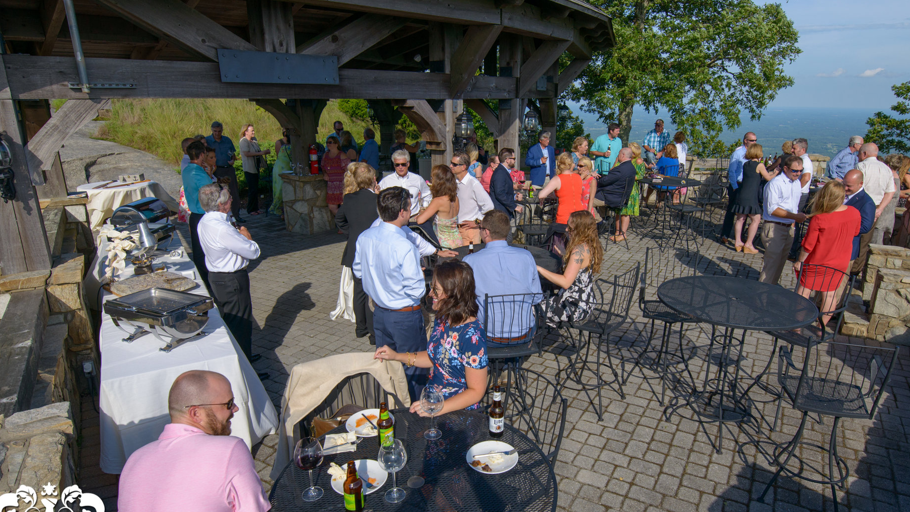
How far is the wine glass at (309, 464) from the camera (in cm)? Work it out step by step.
Endpoints: (308, 436), (309, 502)
Actual size ≈ 31.8 cm
Apparent size = √((309 - 308)² + (502 - 436)²) = 66 px
Focal length ≈ 550 px
Depth = focal length × actual size / apparent size = 550 × 31.8 / 66 = 265.0 cm
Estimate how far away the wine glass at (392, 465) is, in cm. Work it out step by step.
Endpoints: (392, 438), (392, 503)
Actual size ≈ 32.4 cm
Apparent size = 503 - 438 = 65 px
Depth = focal length × actual size / apparent size = 550 × 32.4 / 65 = 274.2 cm
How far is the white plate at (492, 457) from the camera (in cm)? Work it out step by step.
Endpoints: (465, 457), (518, 457)
Actual size ≈ 27.2 cm
Apparent size = 518 - 465 = 53 px
Depth = focal length × actual size / apparent size = 550 × 27.2 / 53 = 282.3 cm
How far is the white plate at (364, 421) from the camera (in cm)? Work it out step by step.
Endpoints: (345, 424), (377, 424)
Actual size ≈ 17.8 cm
Apparent size = 377 - 345 = 32 px
Depth = focal length × actual size / apparent size = 550 × 17.8 / 32 = 305.9 cm
